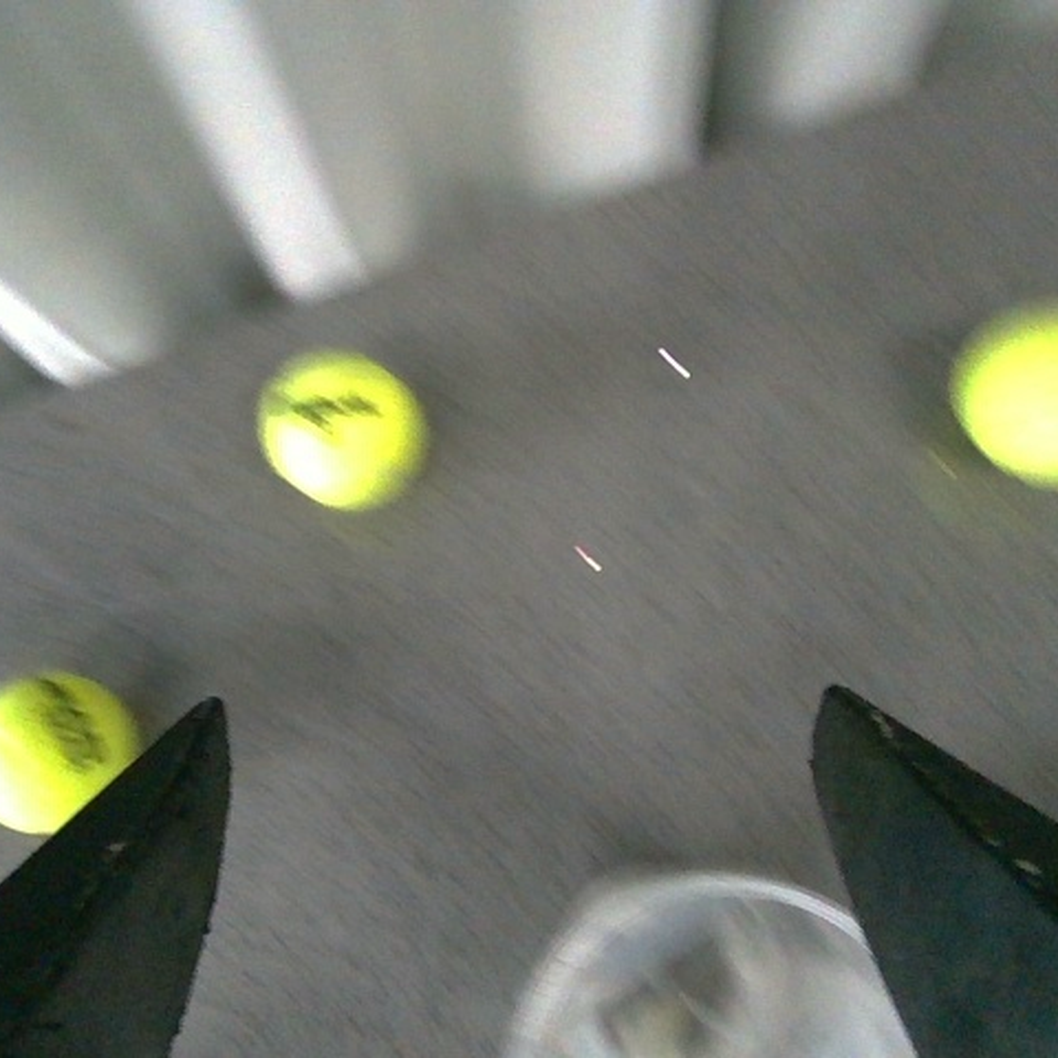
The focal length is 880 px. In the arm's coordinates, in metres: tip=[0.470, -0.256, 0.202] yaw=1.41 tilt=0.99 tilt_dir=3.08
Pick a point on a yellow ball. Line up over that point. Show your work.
Yellow ball: pixel (42, 743)
Spot straight below the gripper: (537, 904)
Offset right in the picture ≈ -0.191 m
Offset up in the picture ≈ 0.054 m
Picture right, in the arm's axes = (cos(yaw), sin(yaw)) = (cos(1.41), sin(1.41)) = (0.160, 0.987)
Picture up, in the arm's axes = (-sin(yaw), cos(yaw)) = (-0.987, 0.160)
Move = offset right * picture right + offset up * picture up = -0.191 * (0.160, 0.987) + 0.054 * (-0.987, 0.160) = (-0.084, -0.180) m
Target = tip + move = (0.470, -0.256) + (-0.084, -0.180) = (0.386, -0.436) m
Distance to move = sqrt((-0.084)^2 + (-0.180)^2) = 0.199 m
Lined up already (within 0.02 m)? 0.199 >= 0.02, so no
